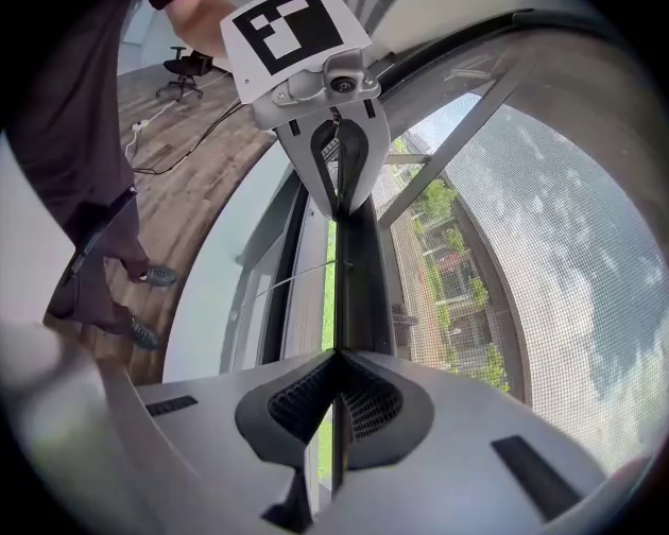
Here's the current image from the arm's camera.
- Give me the depth of the spot at pixel (220, 154). Measure in feet.
- Around 4.1 ft.
- Report the depth value at the spot at pixel (215, 340). Measure in feet.
- Around 2.6 ft.
- Is the camera more than 3 ft away from the spot at pixel (262, 149)?
- Yes.
- How distant is the spot at pixel (259, 174) from the spot at pixel (215, 340) (feet)?
- Around 5.1 ft.
- How far back from the spot at pixel (311, 141) is the spot at pixel (259, 174) along the optical axis (feet)?
- Around 4.4 ft.
- How far back from the lens is the spot at pixel (193, 248) (feet)?
- Around 3.0 ft.
